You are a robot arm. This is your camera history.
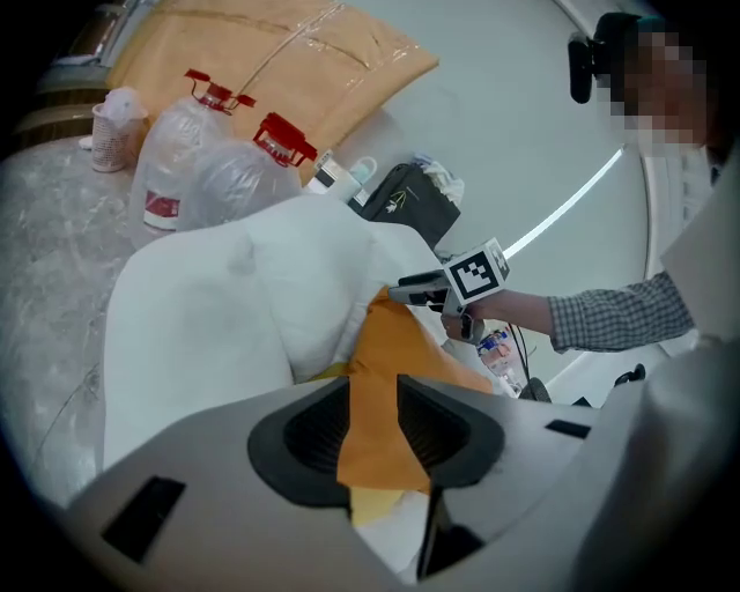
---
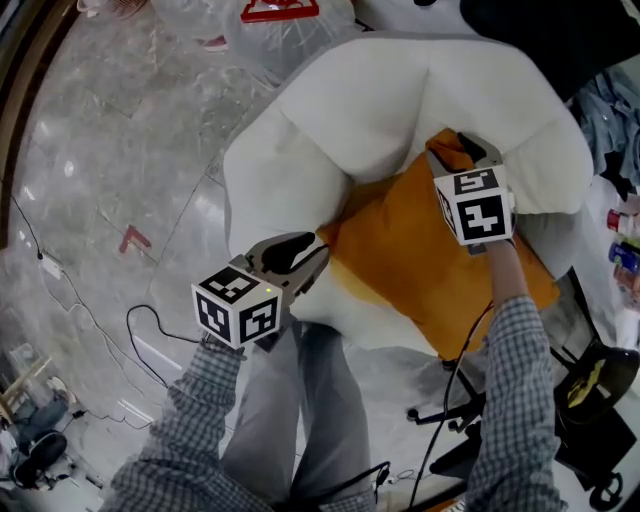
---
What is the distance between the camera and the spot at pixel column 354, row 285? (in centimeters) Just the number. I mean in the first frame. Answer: 34.9
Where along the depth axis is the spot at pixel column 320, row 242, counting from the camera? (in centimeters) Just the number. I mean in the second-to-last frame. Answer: 25.3
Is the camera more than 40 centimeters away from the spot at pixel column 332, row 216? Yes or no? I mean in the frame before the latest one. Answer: no
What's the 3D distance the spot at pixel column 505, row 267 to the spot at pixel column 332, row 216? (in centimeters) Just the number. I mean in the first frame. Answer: 27.4
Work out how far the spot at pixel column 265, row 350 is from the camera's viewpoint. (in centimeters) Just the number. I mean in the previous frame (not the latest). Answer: 19.6
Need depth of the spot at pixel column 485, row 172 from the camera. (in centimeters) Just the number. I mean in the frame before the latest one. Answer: 62.3
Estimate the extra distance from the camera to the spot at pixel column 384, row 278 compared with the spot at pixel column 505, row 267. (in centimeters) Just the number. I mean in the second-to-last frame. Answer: 18.3
